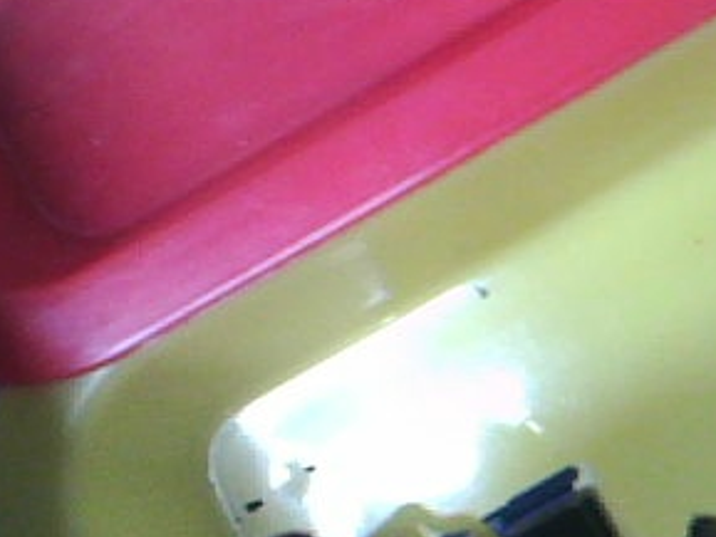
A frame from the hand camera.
> Say the depth of the point at column 209, row 473.
[1] 62.3 cm
[2] 35.9 cm
[3] 11.9 cm
[4] 20.6 cm
4
> What's the camera's distance to the glossy red tray at column 459, row 1?
[1] 20.4 cm
[2] 35.6 cm
[3] 11.7 cm
1
> camera to the point at column 650, row 431 distance pls
[1] 9.1 cm
[2] 6.2 cm
[3] 19.4 cm
[4] 13.3 cm
3
> Checking: how far is the point at column 548, row 389 from my camera right now?
[1] 19.8 cm
[2] 11.4 cm
1
> what is distance of the point at column 315, row 293 to the camera
[1] 8.1 cm
[2] 18.8 cm
[3] 12.4 cm
2
